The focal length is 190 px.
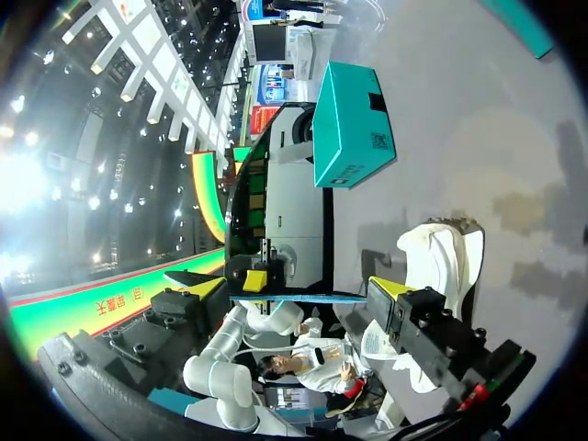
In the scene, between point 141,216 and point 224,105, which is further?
point 224,105

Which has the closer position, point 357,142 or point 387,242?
point 357,142

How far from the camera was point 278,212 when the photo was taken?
263.4cm

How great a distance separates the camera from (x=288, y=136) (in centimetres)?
272.3

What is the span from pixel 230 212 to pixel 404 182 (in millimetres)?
2527

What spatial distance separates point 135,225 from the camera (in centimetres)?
403.4

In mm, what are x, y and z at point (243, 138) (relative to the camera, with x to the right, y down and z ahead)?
(-2099, -2787, 6844)

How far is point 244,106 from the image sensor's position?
6852mm

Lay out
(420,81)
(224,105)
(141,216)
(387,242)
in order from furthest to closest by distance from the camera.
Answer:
(224,105) → (141,216) → (387,242) → (420,81)

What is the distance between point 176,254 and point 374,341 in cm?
710.2

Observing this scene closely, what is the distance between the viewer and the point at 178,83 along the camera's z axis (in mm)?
4626

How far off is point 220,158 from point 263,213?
16.486 feet

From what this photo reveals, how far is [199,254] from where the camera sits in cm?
645.7

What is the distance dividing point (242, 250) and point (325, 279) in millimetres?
1285

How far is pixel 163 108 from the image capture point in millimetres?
4501

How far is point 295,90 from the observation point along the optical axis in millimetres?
5905

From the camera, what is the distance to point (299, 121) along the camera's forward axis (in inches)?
107.24

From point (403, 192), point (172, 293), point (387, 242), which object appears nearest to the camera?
point (172, 293)

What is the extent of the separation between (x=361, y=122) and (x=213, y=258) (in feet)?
23.466

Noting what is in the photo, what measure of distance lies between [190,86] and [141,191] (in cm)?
412.2

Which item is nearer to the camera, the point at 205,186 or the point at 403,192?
the point at 403,192

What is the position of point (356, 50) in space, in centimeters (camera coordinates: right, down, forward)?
(21.7, -60.7, 52.1)

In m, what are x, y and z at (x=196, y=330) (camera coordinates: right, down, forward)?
(-0.047, 0.055, 0.068)
